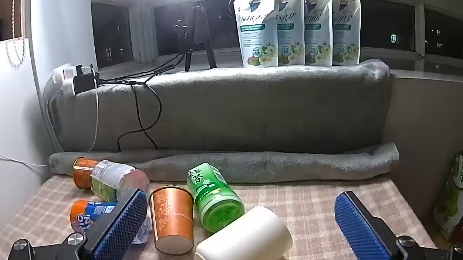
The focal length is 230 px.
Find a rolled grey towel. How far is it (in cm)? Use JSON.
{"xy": [256, 163], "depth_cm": 41.0}
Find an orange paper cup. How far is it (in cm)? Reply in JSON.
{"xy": [171, 222], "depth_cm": 26.3}
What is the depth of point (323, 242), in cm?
27.1
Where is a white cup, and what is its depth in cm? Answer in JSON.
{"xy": [245, 248], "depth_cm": 21.2}
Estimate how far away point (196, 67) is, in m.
0.509
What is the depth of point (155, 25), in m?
1.113
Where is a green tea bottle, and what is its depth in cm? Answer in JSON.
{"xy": [216, 202], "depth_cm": 28.8}
